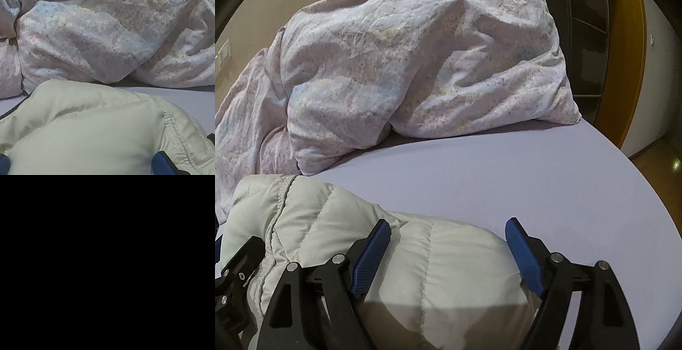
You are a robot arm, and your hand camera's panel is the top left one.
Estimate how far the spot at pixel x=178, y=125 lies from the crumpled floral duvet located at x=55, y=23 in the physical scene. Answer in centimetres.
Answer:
About 23.5 cm.
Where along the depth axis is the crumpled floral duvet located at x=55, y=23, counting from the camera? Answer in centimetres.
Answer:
About 25.9 cm.
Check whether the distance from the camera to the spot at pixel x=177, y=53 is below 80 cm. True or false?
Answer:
True.
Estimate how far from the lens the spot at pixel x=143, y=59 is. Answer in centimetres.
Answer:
About 31.4 cm.
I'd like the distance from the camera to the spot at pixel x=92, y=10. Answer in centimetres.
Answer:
About 28.2 cm.
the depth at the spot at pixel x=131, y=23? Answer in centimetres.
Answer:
About 29.2 cm.
